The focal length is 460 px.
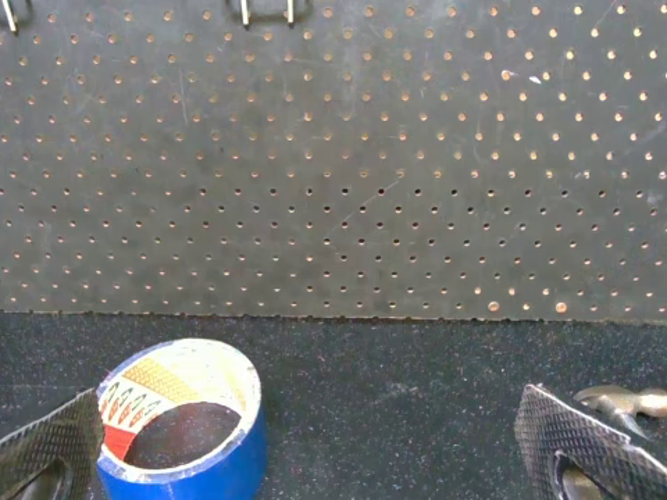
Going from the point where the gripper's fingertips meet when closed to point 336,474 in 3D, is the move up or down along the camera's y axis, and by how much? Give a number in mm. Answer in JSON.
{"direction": "down", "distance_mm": 93}

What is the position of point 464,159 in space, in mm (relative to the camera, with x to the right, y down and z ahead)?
(90, -62, 317)

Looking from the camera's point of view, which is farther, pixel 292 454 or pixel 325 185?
pixel 325 185

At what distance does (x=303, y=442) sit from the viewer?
0.878 ft

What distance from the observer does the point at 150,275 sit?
35.9cm

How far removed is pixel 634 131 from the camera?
1.017ft

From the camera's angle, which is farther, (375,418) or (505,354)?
(505,354)

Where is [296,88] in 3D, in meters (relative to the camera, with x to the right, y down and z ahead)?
(-0.025, -0.108, 0.304)

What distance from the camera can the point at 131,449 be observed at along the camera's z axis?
0.844 feet

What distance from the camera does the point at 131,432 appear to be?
259 millimetres

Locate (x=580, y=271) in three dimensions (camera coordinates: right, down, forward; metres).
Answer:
(0.184, 0.016, 0.348)

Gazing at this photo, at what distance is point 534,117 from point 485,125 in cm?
3.1

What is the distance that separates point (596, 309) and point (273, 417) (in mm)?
260

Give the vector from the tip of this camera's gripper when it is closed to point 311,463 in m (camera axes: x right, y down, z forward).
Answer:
(-0.008, 0.089, 0.157)

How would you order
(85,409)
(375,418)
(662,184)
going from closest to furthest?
(85,409), (375,418), (662,184)

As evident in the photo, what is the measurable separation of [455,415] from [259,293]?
0.554ft

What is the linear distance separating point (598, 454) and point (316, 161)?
0.270 meters

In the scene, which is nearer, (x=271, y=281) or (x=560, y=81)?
(x=560, y=81)

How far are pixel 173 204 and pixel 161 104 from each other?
0.236 ft

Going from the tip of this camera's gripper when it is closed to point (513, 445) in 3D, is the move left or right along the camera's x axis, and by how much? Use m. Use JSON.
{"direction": "right", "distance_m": 0.110}

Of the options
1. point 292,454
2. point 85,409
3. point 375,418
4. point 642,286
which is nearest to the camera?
point 85,409

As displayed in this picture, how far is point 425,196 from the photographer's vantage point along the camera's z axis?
0.327 meters

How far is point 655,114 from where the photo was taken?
0.306m

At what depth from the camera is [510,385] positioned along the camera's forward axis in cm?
30.9

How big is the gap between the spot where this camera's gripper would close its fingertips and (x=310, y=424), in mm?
195

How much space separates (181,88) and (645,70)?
0.300 m

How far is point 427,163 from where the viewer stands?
1.046 feet
